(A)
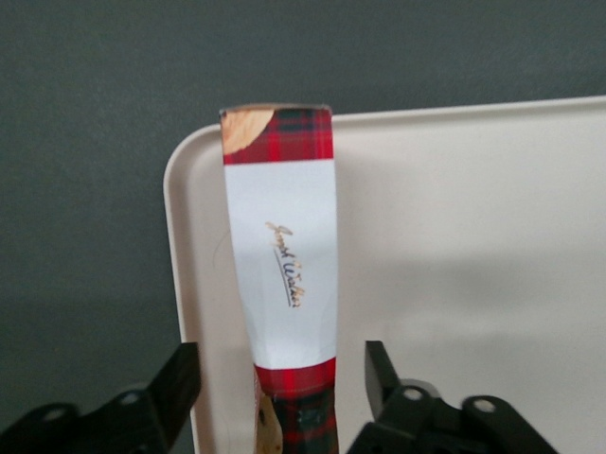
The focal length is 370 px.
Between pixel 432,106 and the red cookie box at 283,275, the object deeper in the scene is pixel 432,106.
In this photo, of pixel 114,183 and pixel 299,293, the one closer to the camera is pixel 299,293.
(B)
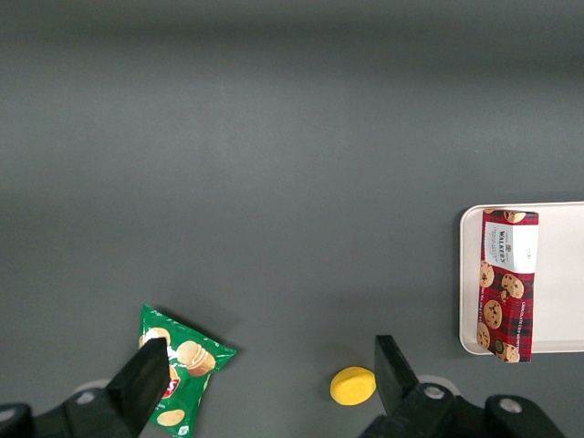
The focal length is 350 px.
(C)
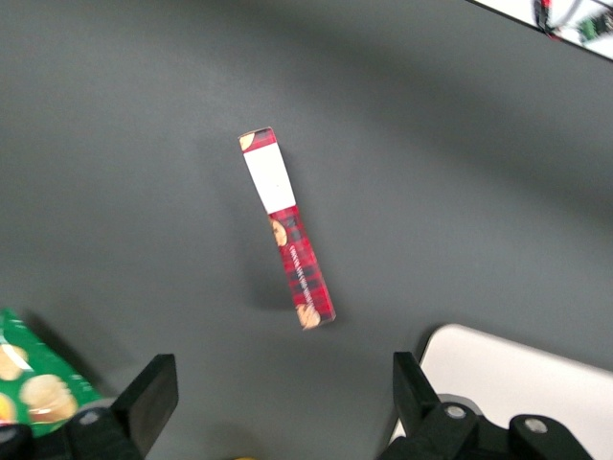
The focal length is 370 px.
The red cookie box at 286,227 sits 17 in from the camera.
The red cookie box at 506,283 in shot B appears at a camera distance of 22 in.
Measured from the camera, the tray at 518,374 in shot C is 22 in away.
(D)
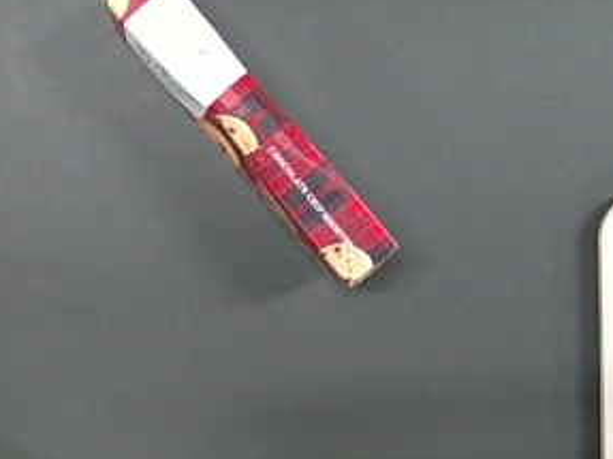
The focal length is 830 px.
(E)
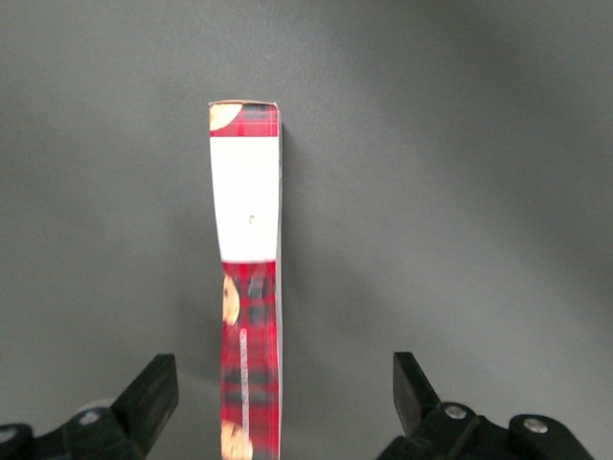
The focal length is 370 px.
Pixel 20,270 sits 12 in from the camera.
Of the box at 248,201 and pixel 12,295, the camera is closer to the box at 248,201.
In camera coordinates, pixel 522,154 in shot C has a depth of 21 in.
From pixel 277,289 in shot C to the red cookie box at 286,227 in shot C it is 5 in.
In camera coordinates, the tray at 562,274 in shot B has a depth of 24 in.
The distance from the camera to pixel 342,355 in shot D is 24 in.
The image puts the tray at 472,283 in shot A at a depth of 9 in.
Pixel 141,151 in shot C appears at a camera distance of 19 in.
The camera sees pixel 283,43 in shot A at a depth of 8 in.
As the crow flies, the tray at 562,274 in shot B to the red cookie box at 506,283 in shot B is 6 in.
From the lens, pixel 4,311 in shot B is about 25 in away.
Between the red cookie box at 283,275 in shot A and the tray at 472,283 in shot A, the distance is 6 in.
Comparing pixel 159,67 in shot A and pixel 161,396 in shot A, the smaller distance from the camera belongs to pixel 161,396 in shot A.
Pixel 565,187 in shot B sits 24 in from the camera.
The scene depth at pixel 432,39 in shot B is 23 in.
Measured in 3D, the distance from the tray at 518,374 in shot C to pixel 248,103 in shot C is 22 in.
